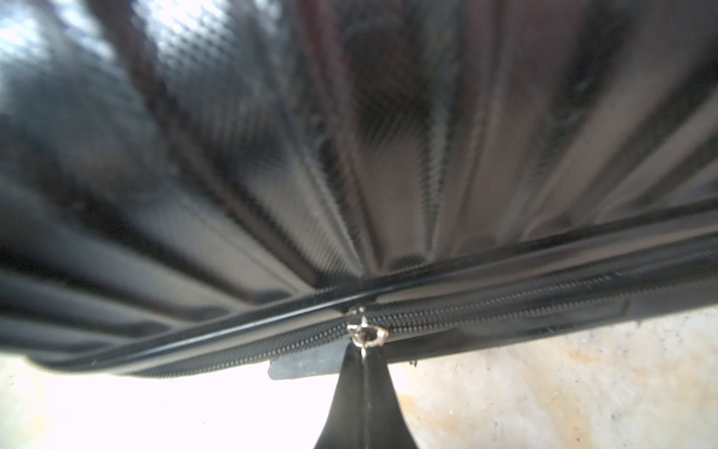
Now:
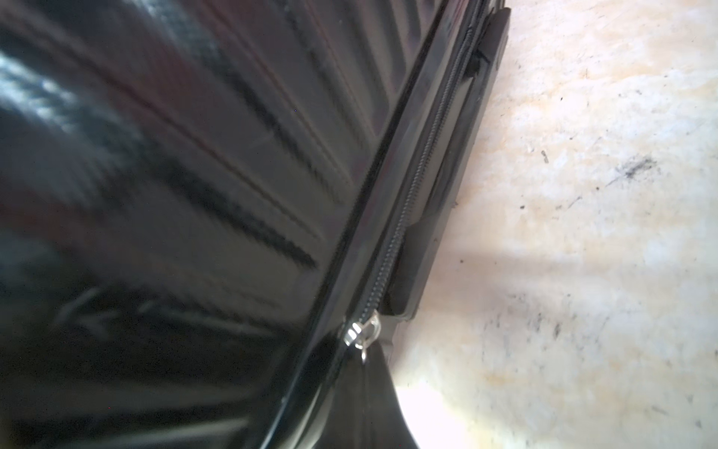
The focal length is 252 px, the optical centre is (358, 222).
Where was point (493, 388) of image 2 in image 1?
[578, 368]
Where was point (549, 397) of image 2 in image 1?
[633, 383]
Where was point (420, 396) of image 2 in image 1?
[501, 367]
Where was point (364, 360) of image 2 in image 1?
on the gripper
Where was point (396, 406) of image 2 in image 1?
on the gripper
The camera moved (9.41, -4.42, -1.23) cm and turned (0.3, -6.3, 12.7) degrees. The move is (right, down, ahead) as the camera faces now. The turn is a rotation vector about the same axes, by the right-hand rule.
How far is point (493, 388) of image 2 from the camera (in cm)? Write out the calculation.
Match in image 1: (578, 368)
Lens distortion: small, but non-square pixels can throw off triangulation
Depth ≈ 16.2 cm
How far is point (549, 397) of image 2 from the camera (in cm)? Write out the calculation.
Match in image 1: (633, 383)
Lens distortion: small, but non-square pixels can throw off triangulation
Depth ≈ 15.1 cm
